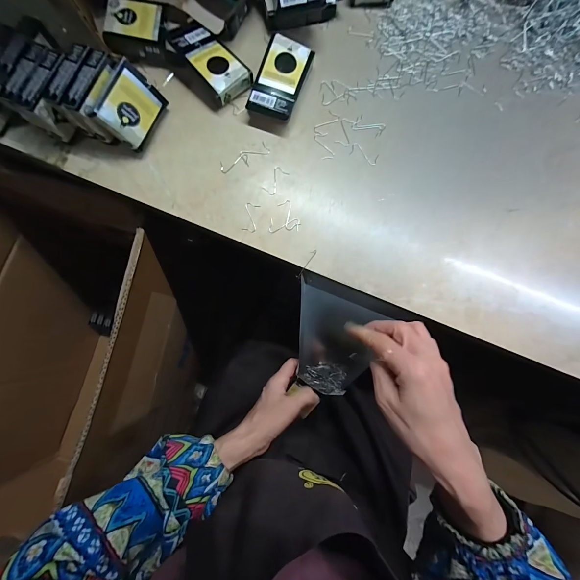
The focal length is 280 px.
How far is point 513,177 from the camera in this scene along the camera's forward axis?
32.9 centimetres

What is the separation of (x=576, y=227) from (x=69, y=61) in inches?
23.26

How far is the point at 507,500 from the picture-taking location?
0.797 feet

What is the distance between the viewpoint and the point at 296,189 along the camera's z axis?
1.083 ft

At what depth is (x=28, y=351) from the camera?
0.666m

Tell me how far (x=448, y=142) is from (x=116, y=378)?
1.699ft

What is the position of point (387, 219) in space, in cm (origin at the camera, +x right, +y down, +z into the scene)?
(11.4, -8.2, 32.2)

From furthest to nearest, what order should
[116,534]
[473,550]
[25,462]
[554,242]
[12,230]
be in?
[25,462], [12,230], [554,242], [116,534], [473,550]

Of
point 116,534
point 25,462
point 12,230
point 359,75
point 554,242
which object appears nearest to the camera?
point 116,534

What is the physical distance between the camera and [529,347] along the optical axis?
30.1 centimetres

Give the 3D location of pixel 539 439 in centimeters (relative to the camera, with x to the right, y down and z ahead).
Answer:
(57.8, 34.6, 64.2)

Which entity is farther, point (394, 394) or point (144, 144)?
point (144, 144)

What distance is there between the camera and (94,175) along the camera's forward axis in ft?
1.094

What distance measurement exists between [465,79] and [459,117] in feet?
0.179

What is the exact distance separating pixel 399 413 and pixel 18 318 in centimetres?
77.2

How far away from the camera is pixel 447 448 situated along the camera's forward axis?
0.214 metres

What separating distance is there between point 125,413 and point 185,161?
0.368 m

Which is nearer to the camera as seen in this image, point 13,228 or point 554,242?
point 554,242

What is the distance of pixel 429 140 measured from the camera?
335 mm

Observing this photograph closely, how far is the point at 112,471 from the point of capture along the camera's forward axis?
0.416 metres

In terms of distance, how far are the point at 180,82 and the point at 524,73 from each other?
1.425ft

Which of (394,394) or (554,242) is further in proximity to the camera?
(554,242)

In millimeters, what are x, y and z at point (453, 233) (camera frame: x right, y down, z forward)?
(191, -65, 322)
